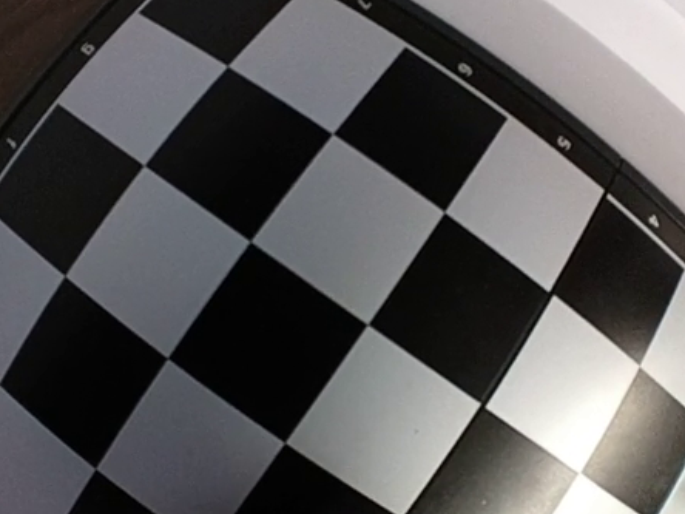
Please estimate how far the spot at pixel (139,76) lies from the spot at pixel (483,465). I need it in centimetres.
12.5
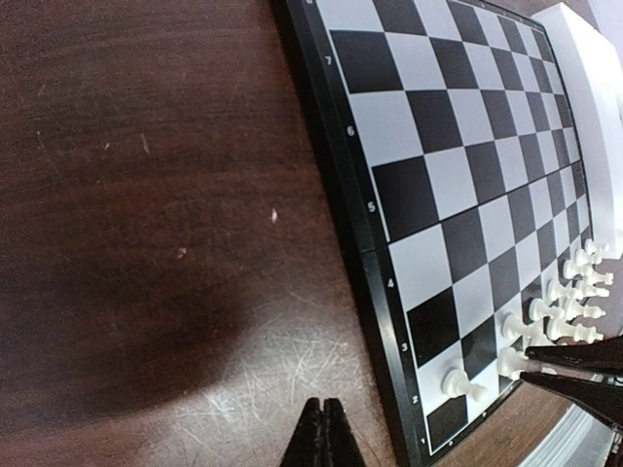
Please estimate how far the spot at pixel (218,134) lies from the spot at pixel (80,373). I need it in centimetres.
10.8
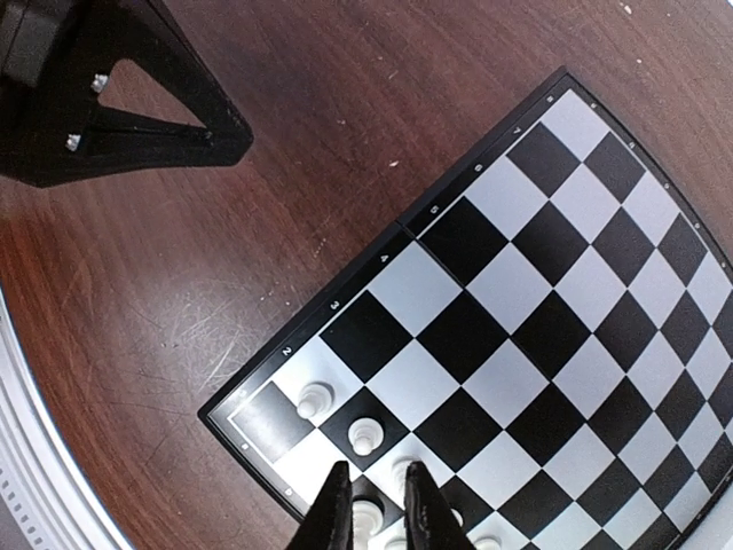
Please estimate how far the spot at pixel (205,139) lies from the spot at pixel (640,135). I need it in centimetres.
24.6
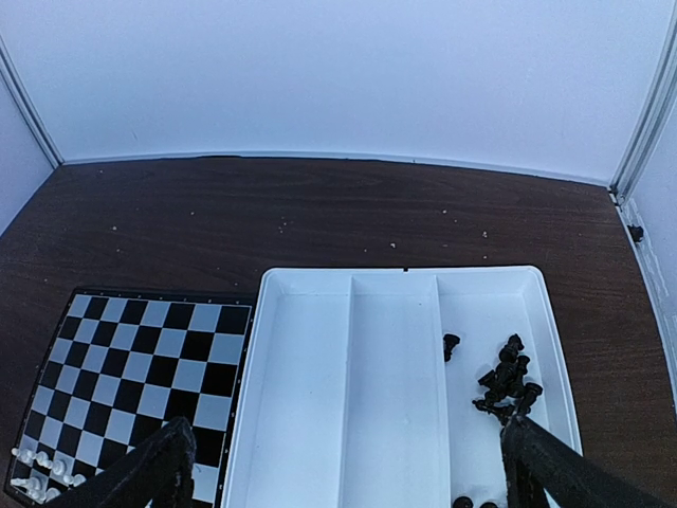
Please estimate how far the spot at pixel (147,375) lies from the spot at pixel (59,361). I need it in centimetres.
13.7
